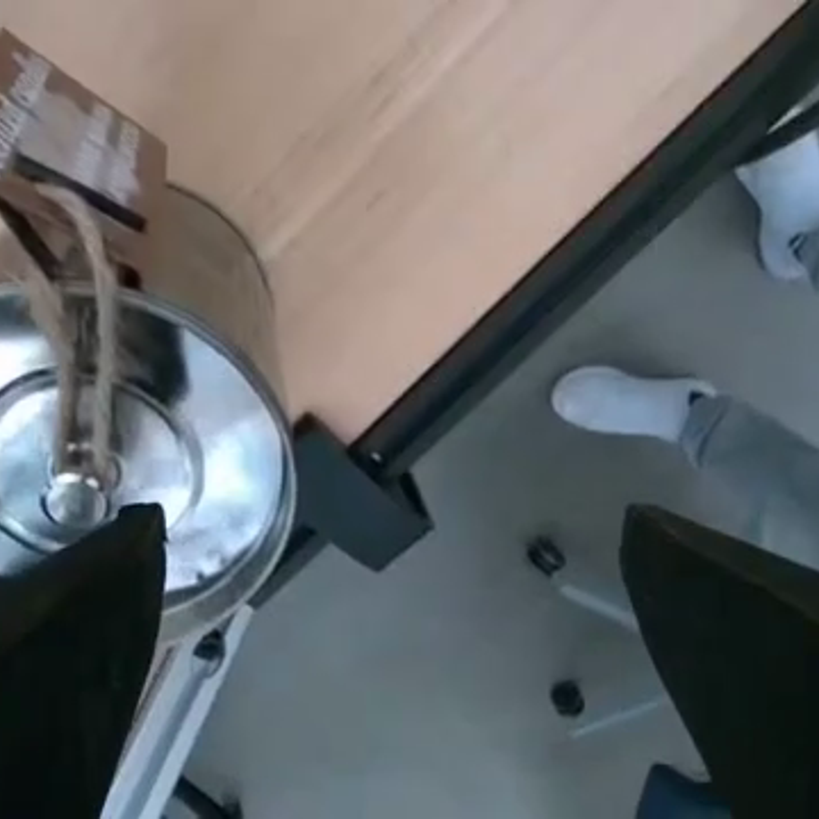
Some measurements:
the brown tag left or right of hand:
left
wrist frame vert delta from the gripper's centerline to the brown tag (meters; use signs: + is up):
+0.059
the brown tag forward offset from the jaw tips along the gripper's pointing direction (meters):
0.028
